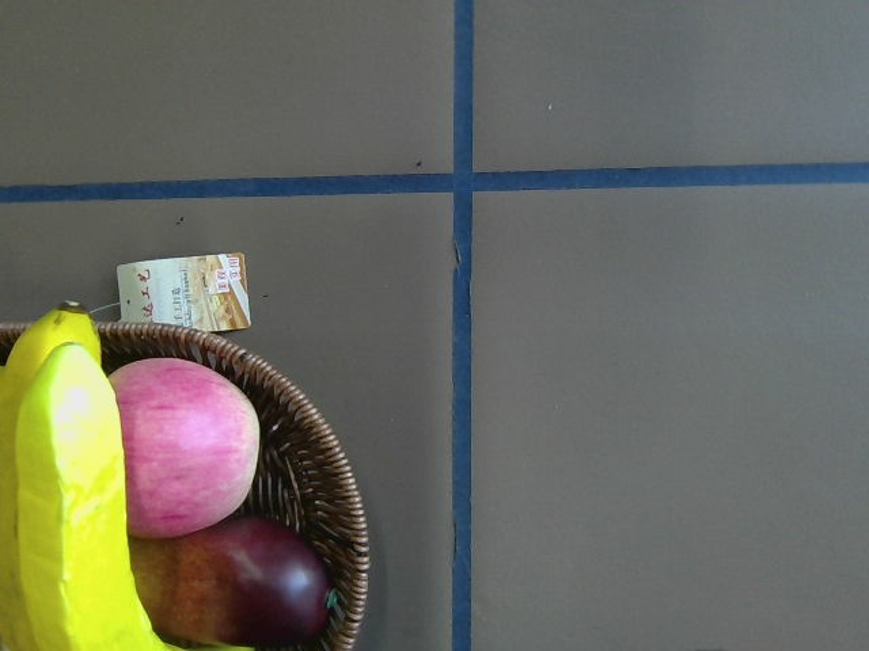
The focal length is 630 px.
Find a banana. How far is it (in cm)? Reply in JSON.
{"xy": [83, 604], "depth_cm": 23.9}
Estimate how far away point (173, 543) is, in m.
0.29
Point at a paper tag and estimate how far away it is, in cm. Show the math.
Location: (197, 290)
Edges: (119, 301), (246, 290)
Apparent size = √((246 - 119)² + (301 - 290)²) = 127 px
Actual size ≈ 7.1 cm
Distance from the camera = focal length × actual size / apparent size = 630 × 7.1 / 127 = 35.2 cm
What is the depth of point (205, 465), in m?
0.27
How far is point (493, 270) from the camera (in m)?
0.33
